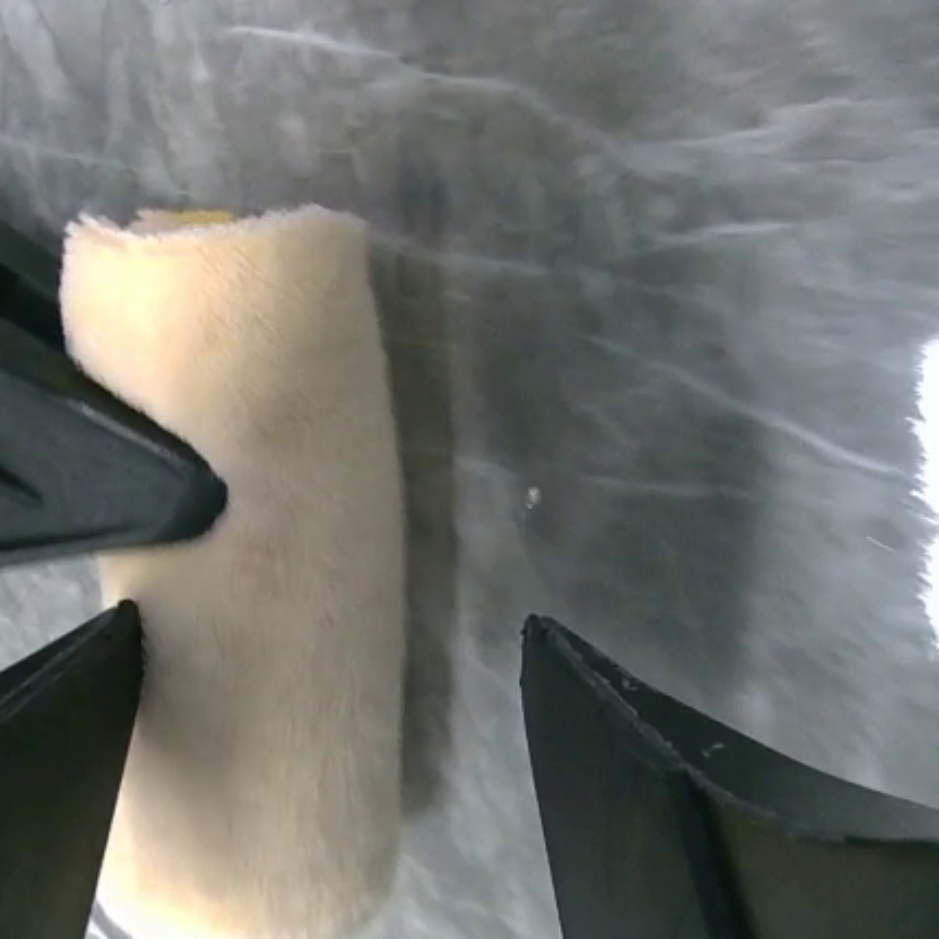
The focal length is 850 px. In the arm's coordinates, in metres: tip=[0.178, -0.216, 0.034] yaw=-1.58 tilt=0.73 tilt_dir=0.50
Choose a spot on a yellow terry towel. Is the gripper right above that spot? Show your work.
Yellow terry towel: pixel (229, 327)
Spot straight below the gripper: (330, 628)
Offset right in the picture ≈ -0.010 m
Offset up in the picture ≈ 0.052 m
Picture right, in the arm's axes = (cos(yaw), sin(yaw)) = (cos(-1.58), sin(-1.58)) = (-0.009, -1.000)
Picture up, in the arm's axes = (-sin(yaw), cos(yaw)) = (1.000, -0.009)
Move = offset right * picture right + offset up * picture up = -0.010 * (-0.009, -1.000) + 0.052 * (1.000, -0.009) = (0.052, 0.010) m
New position = tip + move = (0.178, -0.216) + (0.052, 0.010) = (0.230, -0.206) m
Distance to move = sqrt(0.052^2 + 0.010^2) = 0.053 m
Lined up (within 0.02 m)? 0.053 >= 0.02, so no
